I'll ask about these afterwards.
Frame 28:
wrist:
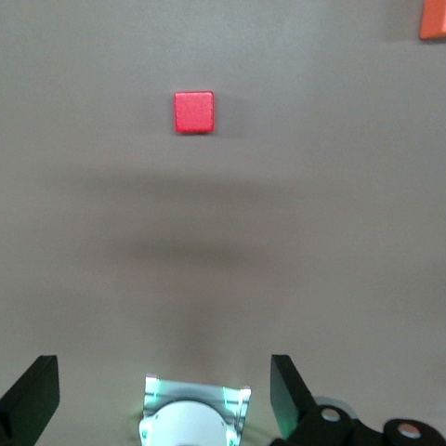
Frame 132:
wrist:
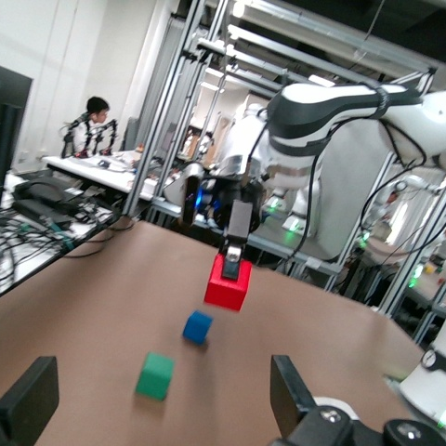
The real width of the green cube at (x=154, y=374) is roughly 50 mm.
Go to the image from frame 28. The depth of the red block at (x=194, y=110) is 454 mm.
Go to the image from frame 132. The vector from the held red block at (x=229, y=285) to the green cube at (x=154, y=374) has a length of 193 mm.
